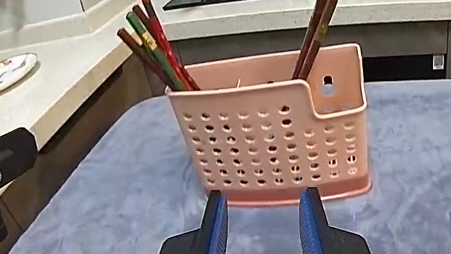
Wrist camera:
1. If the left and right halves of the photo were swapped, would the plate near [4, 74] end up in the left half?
no
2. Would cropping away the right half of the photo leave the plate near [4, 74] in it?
yes
